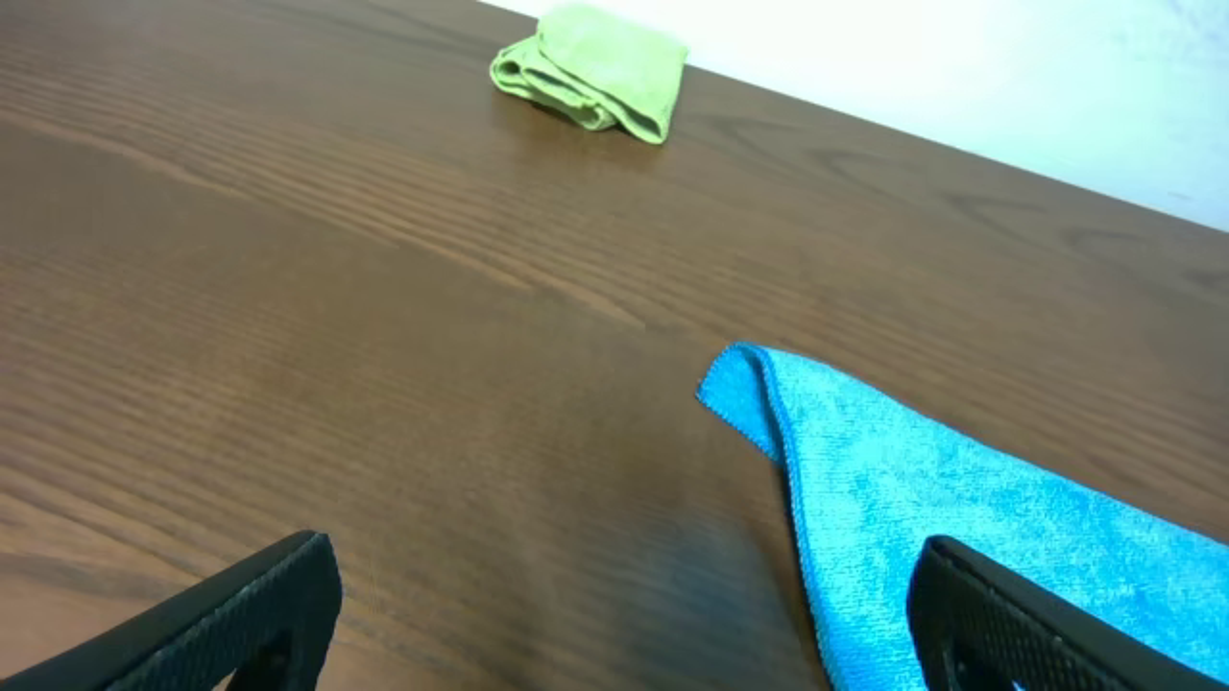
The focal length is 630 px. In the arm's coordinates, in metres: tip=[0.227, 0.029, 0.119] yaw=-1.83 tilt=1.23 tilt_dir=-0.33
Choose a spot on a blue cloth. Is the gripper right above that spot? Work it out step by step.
Blue cloth: pixel (897, 480)
Going straight down, the gripper lands: below the picture
Offset right in the picture ~ 0.144 m
Offset up in the picture ~ 0.101 m
Picture right, in the arm's axes = (cos(yaw), sin(yaw)) = (cos(-1.83), sin(-1.83)) = (-0.256, -0.967)
Picture up, in the arm's axes = (-sin(yaw), cos(yaw)) = (0.967, -0.256)
Move = offset right * picture right + offset up * picture up = 0.144 * (-0.256, -0.967) + 0.101 * (0.967, -0.256) = (0.061, -0.165) m
New position = tip + move = (0.227, 0.029) + (0.061, -0.165) = (0.288, -0.136) m
Distance to move = sqrt(0.061**2 + (-0.165)**2) = 0.176 m
Lined up (within 0.02 m)? 0.176 >= 0.02, so no
